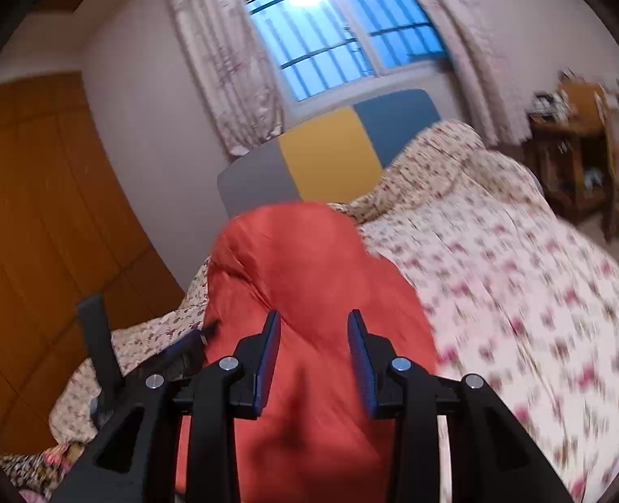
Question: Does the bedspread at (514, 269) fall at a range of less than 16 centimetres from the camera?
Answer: no

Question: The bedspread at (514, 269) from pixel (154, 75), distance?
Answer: 199.7 centimetres

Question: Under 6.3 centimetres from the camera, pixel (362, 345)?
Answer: no

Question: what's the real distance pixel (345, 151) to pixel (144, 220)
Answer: 160.3 centimetres

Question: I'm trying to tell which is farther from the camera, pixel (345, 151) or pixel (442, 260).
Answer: pixel (345, 151)

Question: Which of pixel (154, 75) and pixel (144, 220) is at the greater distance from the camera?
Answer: pixel (144, 220)

